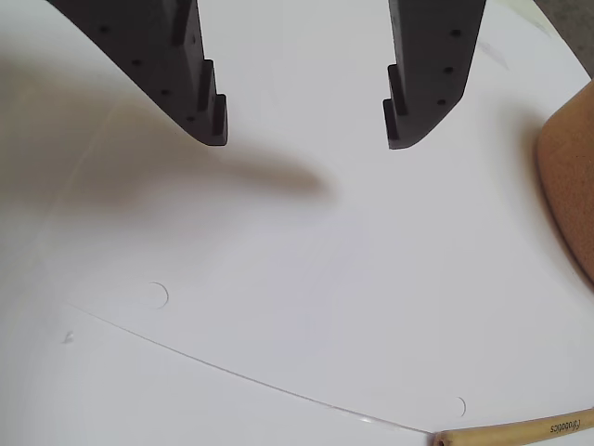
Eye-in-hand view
Input: How far does point (135, 314) lie from the point of view of this shot?
(1) 0.01 m
(2) 0.05 m
(3) 0.02 m
(4) 0.11 m
Output: 4
Input: How far away does point (80, 359) sit from the point where this was shot?
(1) 0.05 m
(2) 0.10 m
Output: 2
Input: distance point (156, 285) and point (80, 359)
(1) 0.04 m
(2) 0.02 m
(3) 0.09 m
(4) 0.19 m
Output: 1
Input: How far apart, point to point, are point (160, 375) and point (135, 314)?
(1) 0.02 m
(2) 0.03 m
(3) 0.01 m
Output: 2
Input: Depth estimate for point (160, 375), please.
(1) 0.07 m
(2) 0.10 m
Output: 2
Input: Depth estimate for point (153, 343), please.
(1) 0.15 m
(2) 0.11 m
Output: 2
Input: How far apart, point to point, are point (162, 322) and point (153, 343)? A rough figure will do.
Output: 0.01 m.
